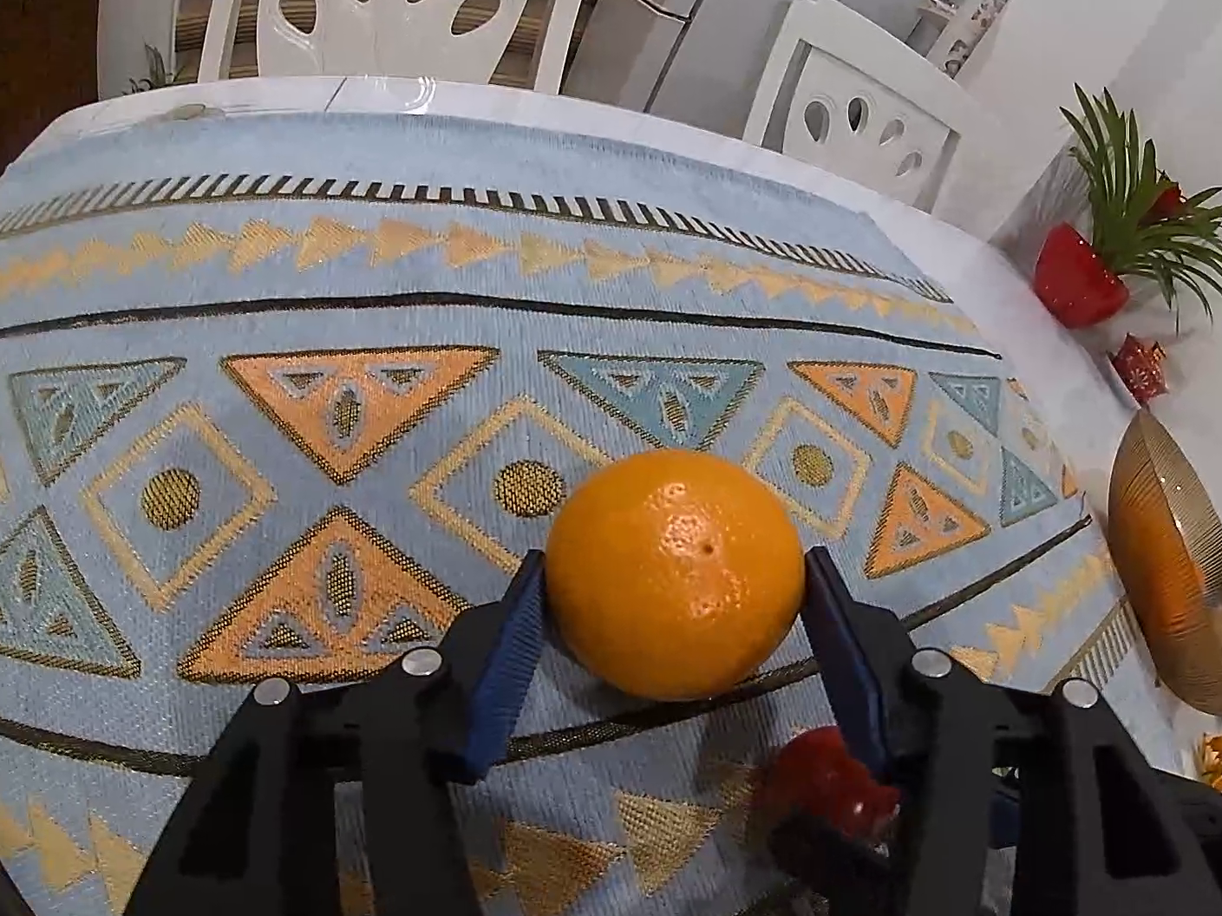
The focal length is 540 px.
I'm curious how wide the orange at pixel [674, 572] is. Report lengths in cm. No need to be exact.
About 5 cm
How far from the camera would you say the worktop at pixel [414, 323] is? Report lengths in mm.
About 148 mm
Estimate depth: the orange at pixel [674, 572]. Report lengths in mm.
About 95 mm
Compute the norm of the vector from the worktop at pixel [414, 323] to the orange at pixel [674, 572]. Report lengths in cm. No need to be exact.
About 11 cm
